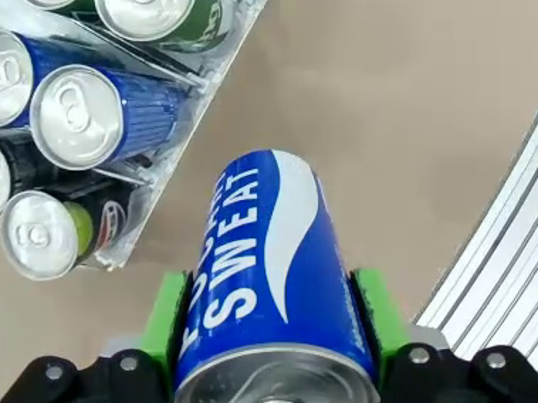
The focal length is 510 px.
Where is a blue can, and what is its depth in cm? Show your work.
Position in the image: (94, 117)
Edge pixels: (102, 165), (111, 69)
Size in the image = √((111 - 102)² + (165 - 69)²) = 96 px
Physical size ≈ 4.7 cm
Distance = focal length × physical size / size in the image = 510 × 4.7 / 96 = 25.0 cm
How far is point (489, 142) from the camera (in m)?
0.358
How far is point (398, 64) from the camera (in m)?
0.361
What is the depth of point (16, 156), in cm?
27.1
